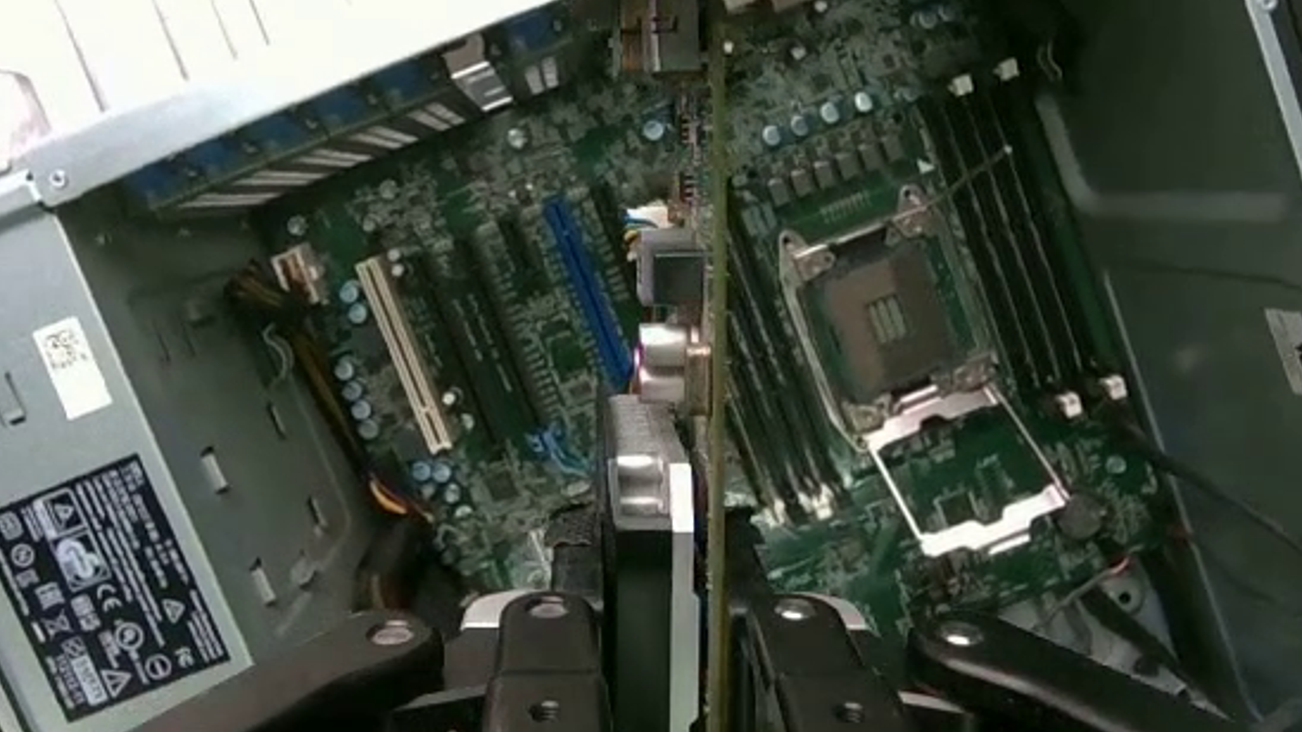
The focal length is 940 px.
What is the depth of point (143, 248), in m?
0.293
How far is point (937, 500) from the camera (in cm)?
41.3
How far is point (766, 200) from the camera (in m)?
0.402
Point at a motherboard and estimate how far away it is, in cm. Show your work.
Location: (918, 331)
Edge pixels: (349, 415), (1069, 221)
Size in pixels = sqrt((1069 - 349)**2 + (415 - 221)**2) = 746 px
True size ~ 32.1 cm
Distance = focal length * true size / size in pixels = 940 * 32.1 / 746 = 40.4 cm
